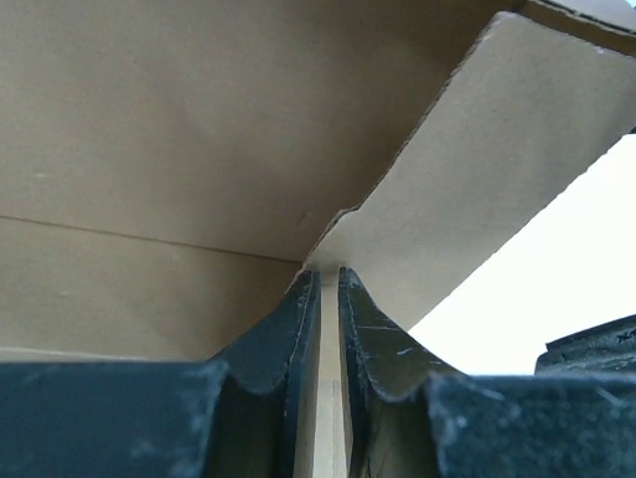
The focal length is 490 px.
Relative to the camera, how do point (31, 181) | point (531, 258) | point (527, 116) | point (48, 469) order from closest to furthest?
point (48, 469)
point (527, 116)
point (31, 181)
point (531, 258)

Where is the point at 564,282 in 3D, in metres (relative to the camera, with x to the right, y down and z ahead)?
(0.176, 0.031, 0.343)

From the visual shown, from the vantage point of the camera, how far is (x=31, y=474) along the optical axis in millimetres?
31

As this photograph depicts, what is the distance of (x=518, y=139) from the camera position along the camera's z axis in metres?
0.120

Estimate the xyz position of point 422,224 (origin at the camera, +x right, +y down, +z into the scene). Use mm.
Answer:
(31, -4, 143)

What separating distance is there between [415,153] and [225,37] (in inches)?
2.46

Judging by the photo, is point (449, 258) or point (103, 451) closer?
point (103, 451)

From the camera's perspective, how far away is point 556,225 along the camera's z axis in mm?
365

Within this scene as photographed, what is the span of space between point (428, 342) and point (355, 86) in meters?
0.175

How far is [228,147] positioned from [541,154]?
0.102 m

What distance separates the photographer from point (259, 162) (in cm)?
17.8

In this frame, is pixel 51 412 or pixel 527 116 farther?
pixel 527 116

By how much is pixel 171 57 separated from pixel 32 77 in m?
0.044

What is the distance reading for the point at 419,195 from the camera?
132mm

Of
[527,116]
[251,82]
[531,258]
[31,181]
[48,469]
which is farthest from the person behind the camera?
[531,258]

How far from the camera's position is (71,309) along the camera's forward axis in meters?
0.201

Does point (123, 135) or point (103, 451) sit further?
point (123, 135)

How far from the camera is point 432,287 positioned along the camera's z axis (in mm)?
174

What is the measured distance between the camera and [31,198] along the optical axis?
0.625ft

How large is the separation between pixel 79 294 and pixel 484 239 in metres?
0.162

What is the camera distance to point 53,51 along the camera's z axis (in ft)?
0.447

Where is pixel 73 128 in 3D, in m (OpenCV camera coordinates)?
(-0.082, -0.037, 0.162)
